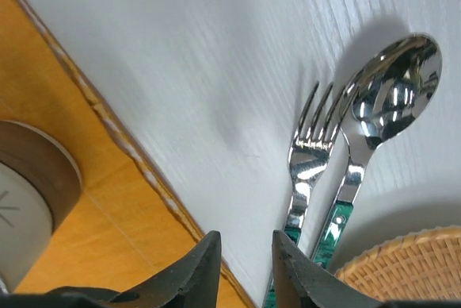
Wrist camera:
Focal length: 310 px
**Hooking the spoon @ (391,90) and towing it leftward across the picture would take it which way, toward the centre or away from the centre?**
Toward the centre

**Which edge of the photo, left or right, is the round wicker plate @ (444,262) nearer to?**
Right

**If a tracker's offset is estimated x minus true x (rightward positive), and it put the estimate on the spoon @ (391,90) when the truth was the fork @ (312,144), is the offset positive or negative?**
Positive

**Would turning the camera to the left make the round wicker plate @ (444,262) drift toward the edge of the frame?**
Yes

